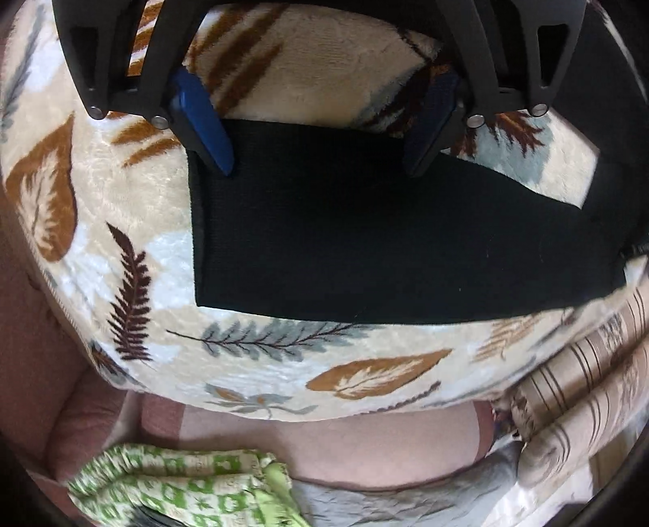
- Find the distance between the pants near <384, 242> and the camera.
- 13.0 cm
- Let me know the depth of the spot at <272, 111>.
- 9.8 cm
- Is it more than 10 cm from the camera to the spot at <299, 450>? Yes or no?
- yes
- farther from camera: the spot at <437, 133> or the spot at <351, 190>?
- the spot at <351, 190>
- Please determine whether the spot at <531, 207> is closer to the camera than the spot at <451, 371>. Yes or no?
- yes
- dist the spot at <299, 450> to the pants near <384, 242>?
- 41.1 cm
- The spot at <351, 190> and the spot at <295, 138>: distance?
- 3.6 cm
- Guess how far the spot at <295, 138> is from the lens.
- 10.4 cm
